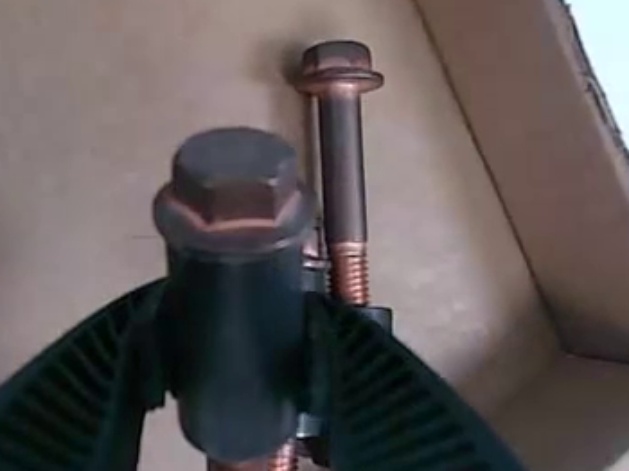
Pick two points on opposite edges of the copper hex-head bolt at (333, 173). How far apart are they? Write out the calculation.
Actual size: about 4.9 cm
Opposite edges: (328, 251), (342, 42)
Apparent size = sqrt((342 - 328)^2 + (251 - 42)^2) = 209 px
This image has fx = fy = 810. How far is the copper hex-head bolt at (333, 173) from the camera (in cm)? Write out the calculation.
Distance = focal length * actual size / apparent size = 810 * 4.9 / 209 = 19.0 cm
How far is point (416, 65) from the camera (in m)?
0.218
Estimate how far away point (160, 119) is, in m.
0.187
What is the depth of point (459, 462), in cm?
9.0
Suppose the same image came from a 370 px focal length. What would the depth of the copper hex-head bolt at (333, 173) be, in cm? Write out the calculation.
Distance = focal length * actual size / apparent size = 370 * 4.9 / 209 = 8.7 cm
